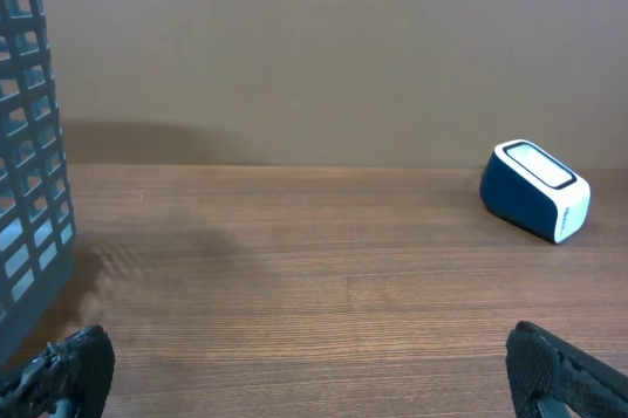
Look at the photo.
The basket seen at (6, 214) is to the right of the end effector, true? Answer yes or no. No.
How far forward must the end effector still travel before its fingertips draw even with the basket? Round it. Don't use digits. Fifteen centimetres.
